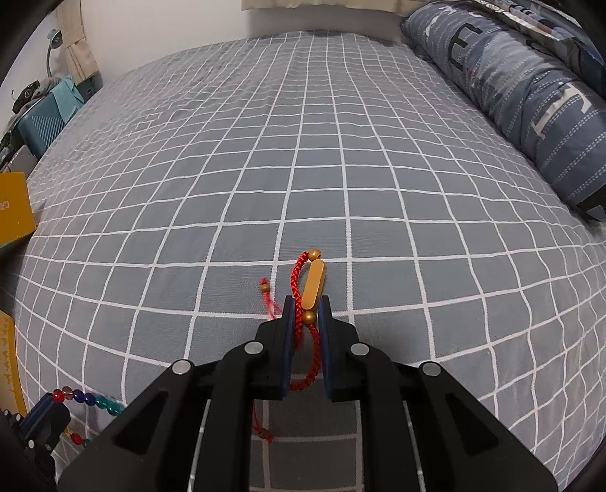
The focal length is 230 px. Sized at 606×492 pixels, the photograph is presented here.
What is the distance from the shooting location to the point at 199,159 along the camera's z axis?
9.43 inches

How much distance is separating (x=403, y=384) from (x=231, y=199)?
0.187 meters

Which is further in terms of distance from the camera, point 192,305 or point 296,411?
point 192,305

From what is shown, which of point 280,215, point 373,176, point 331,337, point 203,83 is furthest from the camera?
point 203,83

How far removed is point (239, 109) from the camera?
0.328 meters

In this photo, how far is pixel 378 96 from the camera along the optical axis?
361 mm

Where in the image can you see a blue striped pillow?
(530, 95)

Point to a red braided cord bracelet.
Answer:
[295,276]

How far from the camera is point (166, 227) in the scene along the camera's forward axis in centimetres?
17.8

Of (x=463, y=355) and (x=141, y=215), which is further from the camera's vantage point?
(x=141, y=215)

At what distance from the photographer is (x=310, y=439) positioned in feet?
0.304

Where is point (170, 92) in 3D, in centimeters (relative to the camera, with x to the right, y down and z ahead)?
(-37.3, -41.3, 44.1)

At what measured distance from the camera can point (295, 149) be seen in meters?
0.246

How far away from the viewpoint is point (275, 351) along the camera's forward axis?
7.8 centimetres

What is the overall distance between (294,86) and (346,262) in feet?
1.333

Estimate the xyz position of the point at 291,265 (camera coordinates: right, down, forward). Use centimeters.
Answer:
(-1.2, 1.2, 15.5)

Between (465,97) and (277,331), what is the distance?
70.2 cm

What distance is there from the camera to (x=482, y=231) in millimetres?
170

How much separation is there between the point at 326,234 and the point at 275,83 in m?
0.419

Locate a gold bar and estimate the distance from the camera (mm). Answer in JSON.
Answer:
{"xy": [313, 286], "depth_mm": 125}
